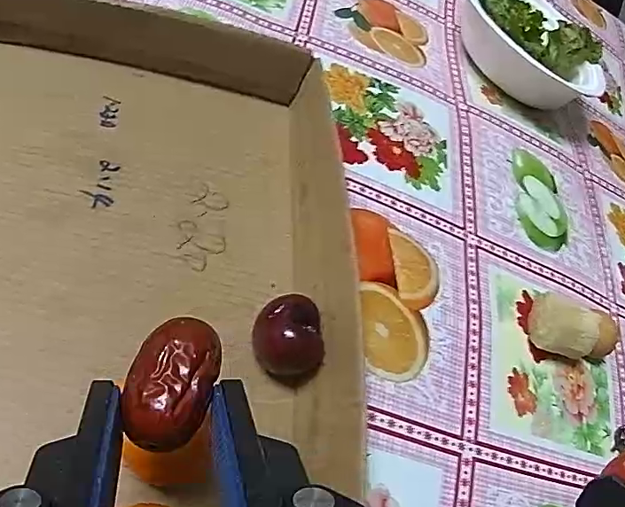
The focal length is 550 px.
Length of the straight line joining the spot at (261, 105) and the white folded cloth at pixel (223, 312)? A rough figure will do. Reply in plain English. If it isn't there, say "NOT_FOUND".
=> NOT_FOUND
Given the spot at (428, 83) and the dark red plum, return the one closer to the camera. Reply in plain English. If it isn't there, say "NOT_FOUND".
=> I'd say the dark red plum.
Find the depth of the spot at (179, 404). A rough figure will do. Reply in plain English.
=> Somewhere near 0.11 m.
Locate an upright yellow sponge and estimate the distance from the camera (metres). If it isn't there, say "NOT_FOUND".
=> NOT_FOUND
